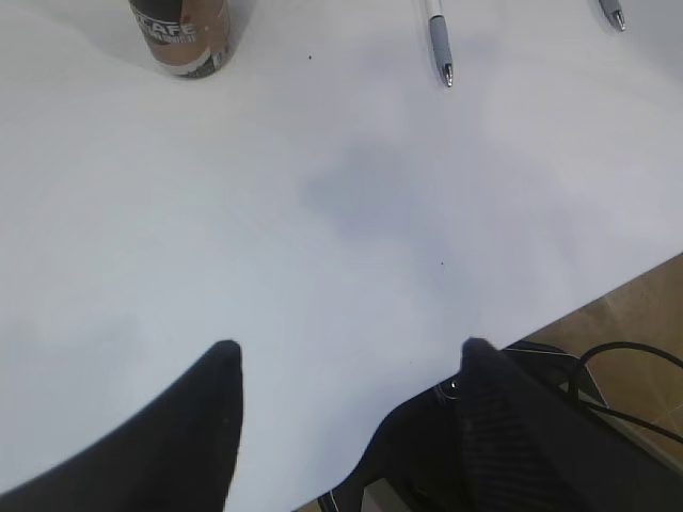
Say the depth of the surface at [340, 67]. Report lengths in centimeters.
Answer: It's roughly 39.1 cm from the lens.
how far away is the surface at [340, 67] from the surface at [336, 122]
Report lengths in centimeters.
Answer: Around 4.4 cm.
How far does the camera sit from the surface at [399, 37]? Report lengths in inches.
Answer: That's 15.8 in.
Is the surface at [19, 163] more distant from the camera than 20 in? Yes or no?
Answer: no
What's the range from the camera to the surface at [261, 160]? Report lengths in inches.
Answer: Its depth is about 14.5 in.
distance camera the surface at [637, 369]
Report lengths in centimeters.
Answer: 120.5 cm or so.
